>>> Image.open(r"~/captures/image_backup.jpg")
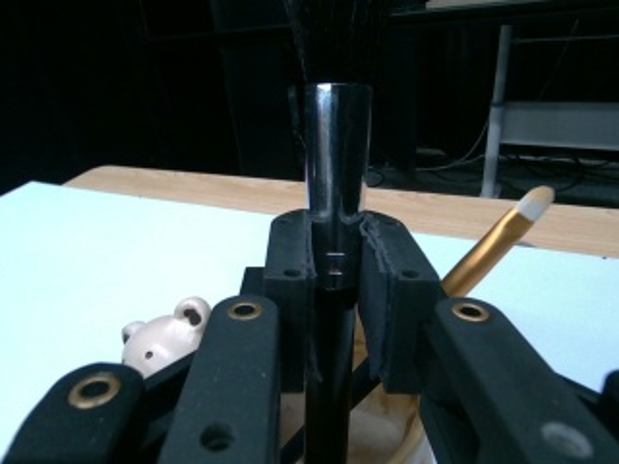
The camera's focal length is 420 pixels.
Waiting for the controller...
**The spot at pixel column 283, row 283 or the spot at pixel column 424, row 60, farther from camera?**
The spot at pixel column 424, row 60

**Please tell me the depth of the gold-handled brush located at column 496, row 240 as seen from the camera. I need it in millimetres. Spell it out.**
One hundred twelve millimetres

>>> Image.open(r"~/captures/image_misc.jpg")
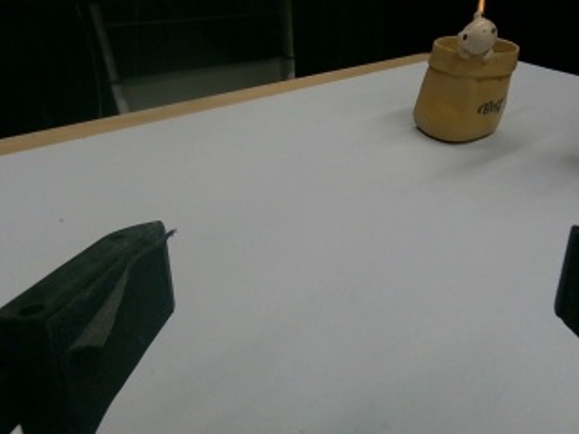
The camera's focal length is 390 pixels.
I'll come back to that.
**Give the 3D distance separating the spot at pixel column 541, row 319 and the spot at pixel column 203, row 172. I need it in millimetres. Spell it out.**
Two hundred forty-nine millimetres

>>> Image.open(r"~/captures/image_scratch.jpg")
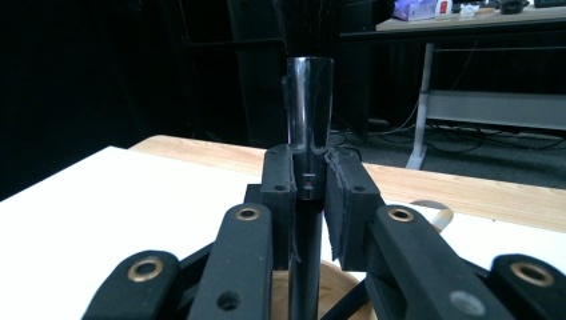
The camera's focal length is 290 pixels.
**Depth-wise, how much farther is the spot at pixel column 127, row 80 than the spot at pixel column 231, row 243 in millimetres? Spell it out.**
One thousand one hundred seventy millimetres

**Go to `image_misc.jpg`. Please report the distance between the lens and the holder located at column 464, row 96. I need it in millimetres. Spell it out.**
Three hundred eighteen millimetres

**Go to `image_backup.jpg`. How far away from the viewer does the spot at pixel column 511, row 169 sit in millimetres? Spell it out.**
One thousand eight hundred seventeen millimetres

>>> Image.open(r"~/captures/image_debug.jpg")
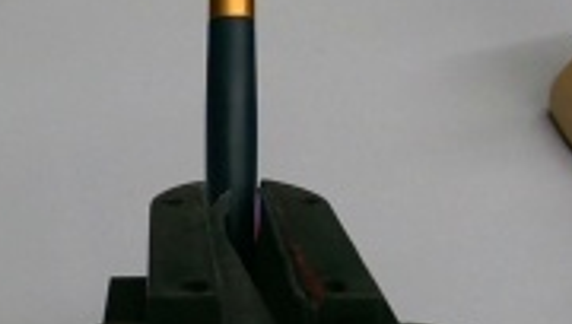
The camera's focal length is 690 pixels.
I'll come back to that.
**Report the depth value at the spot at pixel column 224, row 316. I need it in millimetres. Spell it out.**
Seventy-seven millimetres

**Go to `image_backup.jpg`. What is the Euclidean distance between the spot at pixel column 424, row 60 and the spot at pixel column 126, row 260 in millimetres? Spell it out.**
One thousand four hundred sixty-one millimetres

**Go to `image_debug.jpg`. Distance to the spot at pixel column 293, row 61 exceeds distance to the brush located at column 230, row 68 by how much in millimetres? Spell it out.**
Two hundred four millimetres

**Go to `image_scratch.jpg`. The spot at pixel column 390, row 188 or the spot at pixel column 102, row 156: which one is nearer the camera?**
The spot at pixel column 390, row 188

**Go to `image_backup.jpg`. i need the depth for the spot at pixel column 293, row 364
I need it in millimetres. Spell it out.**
Seventy-eight millimetres

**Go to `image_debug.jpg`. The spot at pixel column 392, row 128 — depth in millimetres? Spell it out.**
Two hundred eighty-eight millimetres

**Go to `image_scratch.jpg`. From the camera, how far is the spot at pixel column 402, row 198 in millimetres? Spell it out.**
Three hundred thirty millimetres

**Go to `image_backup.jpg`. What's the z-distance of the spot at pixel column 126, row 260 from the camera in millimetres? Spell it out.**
Three hundred thirty-four millimetres

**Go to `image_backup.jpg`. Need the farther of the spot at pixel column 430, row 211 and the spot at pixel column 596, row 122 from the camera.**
The spot at pixel column 596, row 122

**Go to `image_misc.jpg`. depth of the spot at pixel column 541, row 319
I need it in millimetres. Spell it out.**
One hundred eighty-four millimetres

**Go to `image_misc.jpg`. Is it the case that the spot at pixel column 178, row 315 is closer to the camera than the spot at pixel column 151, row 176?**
Yes

